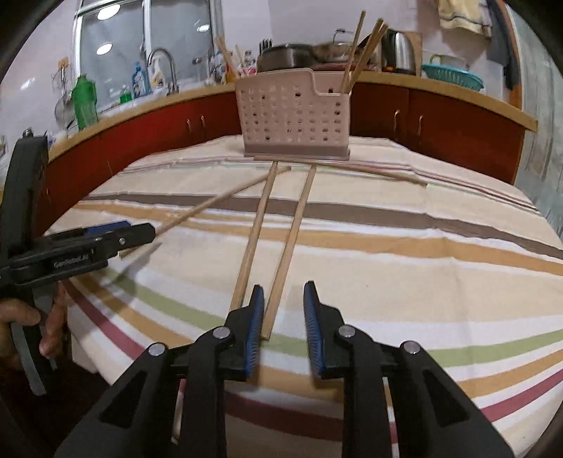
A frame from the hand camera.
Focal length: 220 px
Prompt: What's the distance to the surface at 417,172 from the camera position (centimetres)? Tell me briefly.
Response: About 27.0 centimeters from the camera.

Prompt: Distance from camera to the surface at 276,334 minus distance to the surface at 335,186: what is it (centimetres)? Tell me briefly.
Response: Roughly -13.1 centimeters.

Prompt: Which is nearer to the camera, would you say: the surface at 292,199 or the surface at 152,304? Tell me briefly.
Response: Looks like the surface at 152,304.

